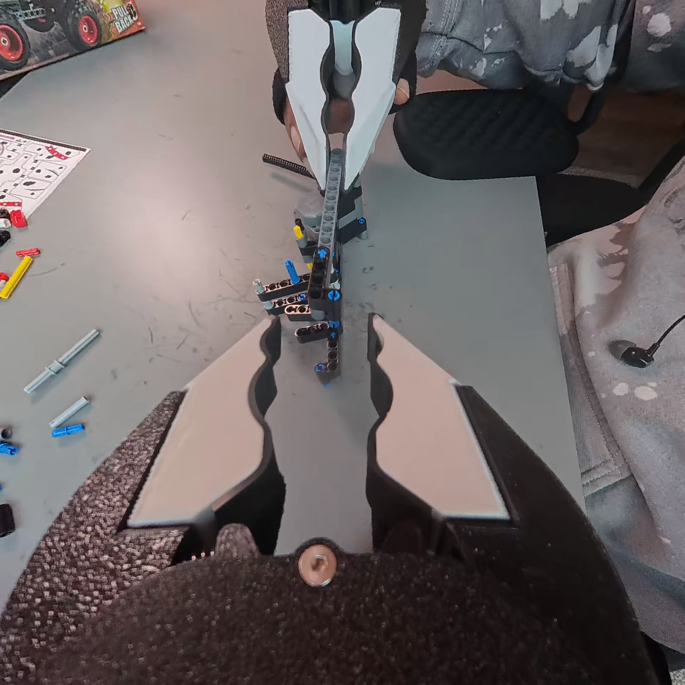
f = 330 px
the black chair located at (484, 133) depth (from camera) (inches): 13.5
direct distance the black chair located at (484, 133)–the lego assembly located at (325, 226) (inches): 10.7
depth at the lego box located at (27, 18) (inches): 14.1
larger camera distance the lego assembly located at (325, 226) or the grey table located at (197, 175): grey table
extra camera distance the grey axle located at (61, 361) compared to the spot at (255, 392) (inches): 4.9
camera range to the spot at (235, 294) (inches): 10.2
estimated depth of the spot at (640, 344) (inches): 8.3
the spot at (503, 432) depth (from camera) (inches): 3.2
